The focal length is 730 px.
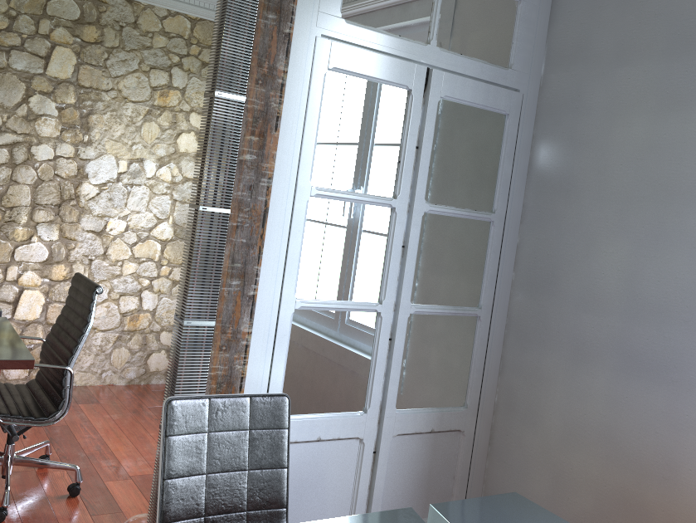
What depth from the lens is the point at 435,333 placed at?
10.5 feet

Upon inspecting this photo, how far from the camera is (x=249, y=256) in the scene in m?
2.66

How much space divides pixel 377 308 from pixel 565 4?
1.60 meters

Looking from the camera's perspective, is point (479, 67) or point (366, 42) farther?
point (479, 67)

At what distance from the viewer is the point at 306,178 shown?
274cm

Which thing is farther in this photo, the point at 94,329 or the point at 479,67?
the point at 94,329

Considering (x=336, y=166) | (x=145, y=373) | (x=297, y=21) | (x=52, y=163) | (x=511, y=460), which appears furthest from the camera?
(x=145, y=373)

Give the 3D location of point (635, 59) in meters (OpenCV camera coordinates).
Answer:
(1.16, -0.81, 2.89)

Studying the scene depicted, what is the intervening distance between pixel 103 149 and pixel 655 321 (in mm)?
3918

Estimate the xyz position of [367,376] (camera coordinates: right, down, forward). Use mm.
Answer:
(82, 468, 3041)

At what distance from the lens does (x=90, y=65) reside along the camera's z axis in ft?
16.6

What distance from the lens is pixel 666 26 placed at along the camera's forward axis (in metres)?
2.78

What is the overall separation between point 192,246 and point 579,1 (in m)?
1.99

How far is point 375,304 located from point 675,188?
4.05ft

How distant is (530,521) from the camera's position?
2.36 metres

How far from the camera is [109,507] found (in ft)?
11.6

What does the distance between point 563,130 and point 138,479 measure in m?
2.75

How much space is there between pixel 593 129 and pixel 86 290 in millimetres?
2439

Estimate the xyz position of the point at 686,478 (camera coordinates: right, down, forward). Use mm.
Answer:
(1195, 764, 2621)

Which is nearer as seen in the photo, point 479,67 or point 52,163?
point 479,67

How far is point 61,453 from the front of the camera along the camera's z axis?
4.11 metres

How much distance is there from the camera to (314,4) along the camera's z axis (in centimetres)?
265

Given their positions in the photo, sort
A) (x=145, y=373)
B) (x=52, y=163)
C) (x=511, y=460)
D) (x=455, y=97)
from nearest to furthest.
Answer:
(x=455, y=97), (x=511, y=460), (x=52, y=163), (x=145, y=373)
